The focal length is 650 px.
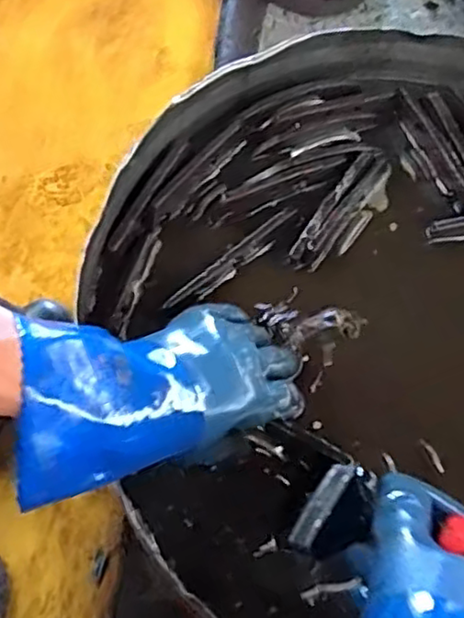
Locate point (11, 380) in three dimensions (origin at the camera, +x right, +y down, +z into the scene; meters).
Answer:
(-0.129, 0.041, 0.384)

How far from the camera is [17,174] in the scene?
41.63 inches

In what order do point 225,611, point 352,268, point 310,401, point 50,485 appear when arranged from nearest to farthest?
point 50,485, point 225,611, point 310,401, point 352,268

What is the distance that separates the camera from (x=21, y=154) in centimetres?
107.1

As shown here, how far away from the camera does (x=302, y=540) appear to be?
0.47 metres

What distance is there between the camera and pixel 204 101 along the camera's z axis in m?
0.62

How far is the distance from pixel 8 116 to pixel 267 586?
90.5cm

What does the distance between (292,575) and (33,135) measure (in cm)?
85.9

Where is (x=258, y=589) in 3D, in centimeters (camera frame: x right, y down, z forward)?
(1.9, 20.6, 49.2)

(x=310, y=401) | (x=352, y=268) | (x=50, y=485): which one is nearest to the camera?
(x=50, y=485)

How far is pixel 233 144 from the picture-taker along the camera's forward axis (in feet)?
2.10

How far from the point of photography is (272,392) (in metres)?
0.48

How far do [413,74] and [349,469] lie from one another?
42.3cm

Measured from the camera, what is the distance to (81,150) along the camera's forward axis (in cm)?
108.1

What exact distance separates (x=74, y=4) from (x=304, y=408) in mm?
1004

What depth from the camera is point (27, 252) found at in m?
0.98

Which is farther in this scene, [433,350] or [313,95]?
[313,95]

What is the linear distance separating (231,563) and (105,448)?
0.15 meters

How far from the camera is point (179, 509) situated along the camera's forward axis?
510mm

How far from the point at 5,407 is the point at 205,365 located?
13.6 centimetres

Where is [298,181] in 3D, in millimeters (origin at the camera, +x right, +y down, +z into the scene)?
(62, -122, 616)
